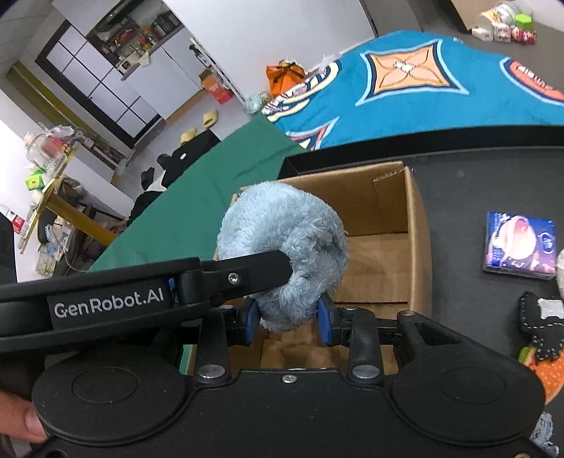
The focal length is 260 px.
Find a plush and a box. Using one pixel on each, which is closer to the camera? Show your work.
Plush: at (281, 217), depth ≈ 12.2 cm
Box: at (514, 248), depth ≈ 15.9 cm
Depths: 12.2 < 15.9
Closer to the camera: plush
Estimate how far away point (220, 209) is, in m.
0.43
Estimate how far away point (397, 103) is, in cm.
34.2
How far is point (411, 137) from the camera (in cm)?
26.0
